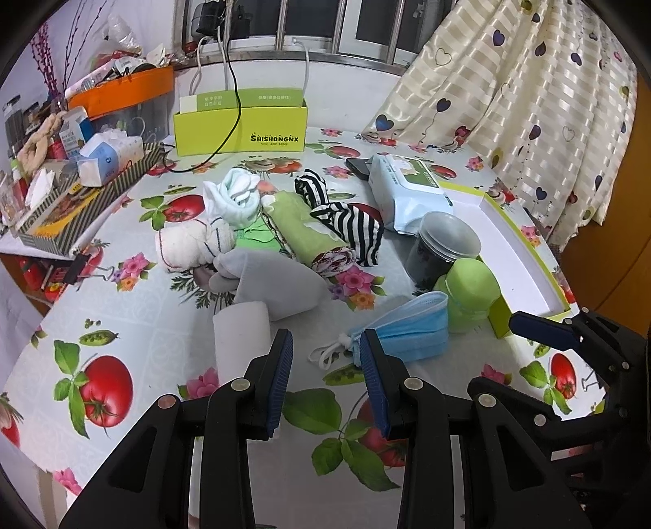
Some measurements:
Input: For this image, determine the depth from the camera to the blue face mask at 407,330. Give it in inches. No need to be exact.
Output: Roughly 7in.
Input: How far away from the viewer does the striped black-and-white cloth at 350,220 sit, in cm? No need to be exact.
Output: Roughly 23cm.
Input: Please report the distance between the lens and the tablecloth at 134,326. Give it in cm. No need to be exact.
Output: Roughly 18cm.
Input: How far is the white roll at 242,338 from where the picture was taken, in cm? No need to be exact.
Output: Roughly 17cm.
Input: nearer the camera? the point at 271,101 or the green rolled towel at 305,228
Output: The green rolled towel at 305,228.
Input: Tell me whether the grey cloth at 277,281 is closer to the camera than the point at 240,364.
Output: No.
